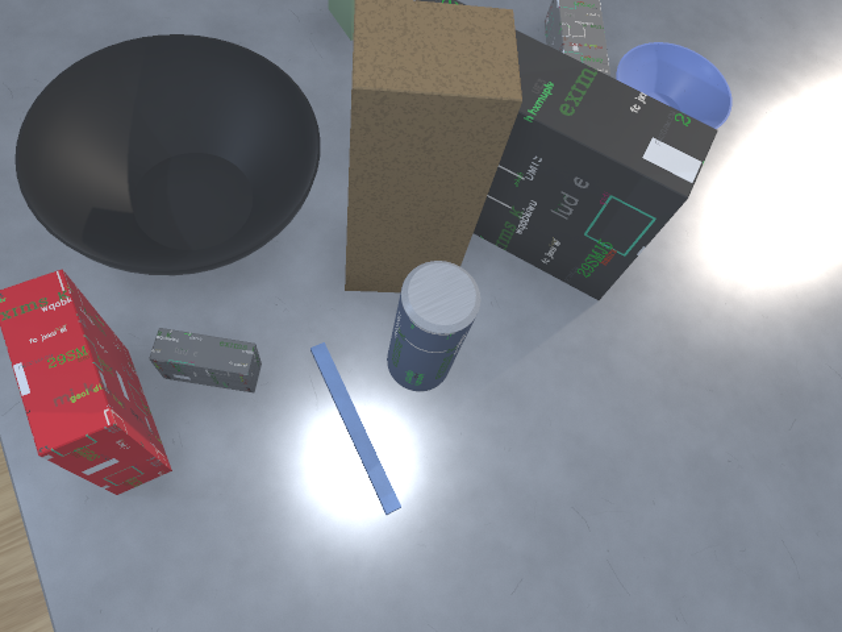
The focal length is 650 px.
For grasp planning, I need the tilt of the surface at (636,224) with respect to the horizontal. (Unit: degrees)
90
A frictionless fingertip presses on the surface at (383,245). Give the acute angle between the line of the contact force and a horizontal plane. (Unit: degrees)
0
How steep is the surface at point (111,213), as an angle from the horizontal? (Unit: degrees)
43
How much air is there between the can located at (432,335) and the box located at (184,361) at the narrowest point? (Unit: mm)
102
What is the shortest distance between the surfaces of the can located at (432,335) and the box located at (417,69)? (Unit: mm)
38
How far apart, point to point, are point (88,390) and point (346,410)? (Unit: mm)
199
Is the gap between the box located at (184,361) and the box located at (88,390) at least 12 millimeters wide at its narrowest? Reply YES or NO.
YES.
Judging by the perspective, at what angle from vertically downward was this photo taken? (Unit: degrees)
25
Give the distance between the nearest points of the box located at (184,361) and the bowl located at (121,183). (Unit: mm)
39
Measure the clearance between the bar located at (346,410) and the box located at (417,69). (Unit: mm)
54
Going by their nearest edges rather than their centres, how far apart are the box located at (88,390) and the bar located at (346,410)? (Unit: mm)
131
